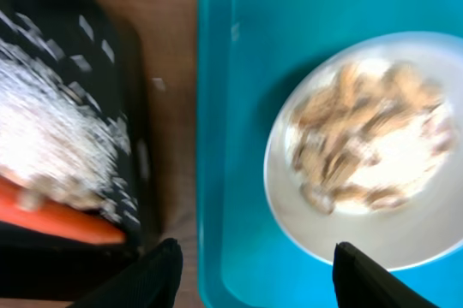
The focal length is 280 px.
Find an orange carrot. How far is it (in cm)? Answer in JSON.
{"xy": [52, 212], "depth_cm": 18.6}
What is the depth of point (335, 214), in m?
0.184
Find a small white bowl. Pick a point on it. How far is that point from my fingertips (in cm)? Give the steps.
Where the fingertips would meet: at (255, 253), depth ~ 9.5 cm
Small white bowl: at (386, 145), depth ~ 16.1 cm
Ahead = object depth - fingertip depth = 16.1 - 9.5 = 6.6 cm
Right of the fingertips ~ 7.5 cm
Down from the fingertips ~ -3.9 cm
Straight-line distance = sqrt(ahead**2 + right**2 + down**2) = sqrt(6.6**2 + 7.5**2 + (-3.9)**2) = 10.7 cm
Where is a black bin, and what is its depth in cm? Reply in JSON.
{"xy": [61, 239], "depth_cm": 20.9}
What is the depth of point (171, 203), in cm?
20.0
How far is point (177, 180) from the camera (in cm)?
19.4
